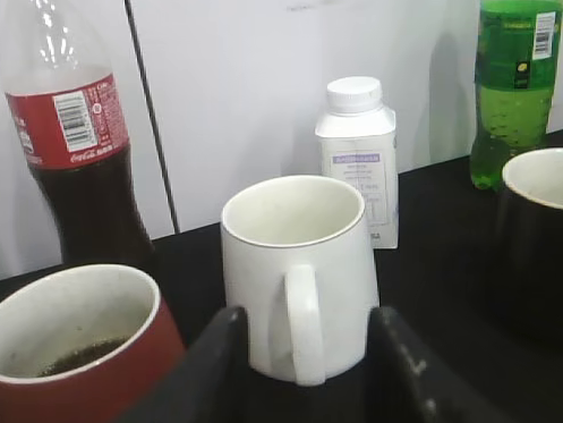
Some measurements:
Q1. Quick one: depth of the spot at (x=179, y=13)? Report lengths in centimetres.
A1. About 41.1 cm

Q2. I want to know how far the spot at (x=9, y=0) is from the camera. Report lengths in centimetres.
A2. About 31.0 cm

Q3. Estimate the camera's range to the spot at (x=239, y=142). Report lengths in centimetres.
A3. About 46.8 cm

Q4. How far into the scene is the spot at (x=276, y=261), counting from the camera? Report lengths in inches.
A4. About 10.9 in

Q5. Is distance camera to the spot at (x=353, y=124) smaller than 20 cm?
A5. No

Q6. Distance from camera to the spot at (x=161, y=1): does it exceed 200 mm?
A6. Yes

